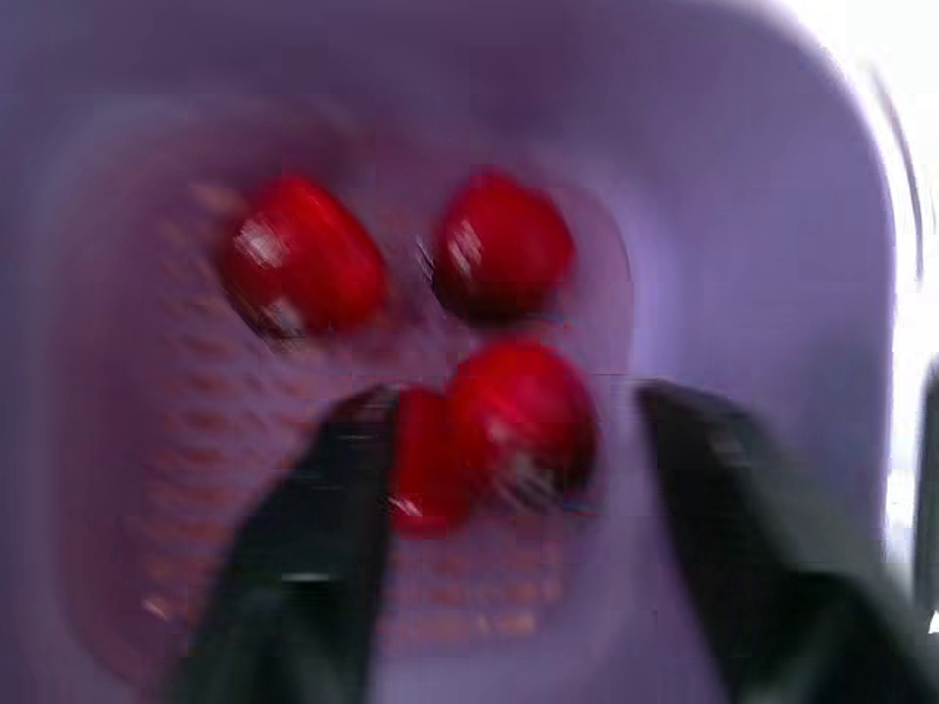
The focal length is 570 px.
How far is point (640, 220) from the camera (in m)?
0.123
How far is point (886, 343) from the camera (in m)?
0.082
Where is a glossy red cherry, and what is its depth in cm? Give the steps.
Location: (301, 267)
Opposite edges: (247, 215), (358, 326)
Size in pixels = √((358 - 247)² + (326 - 215)²) = 157 px
Actual size ≈ 2.9 cm
Depth = focal length × actual size / size in pixels = 570 × 2.9 / 157 = 10.5 cm
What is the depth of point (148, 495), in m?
0.120
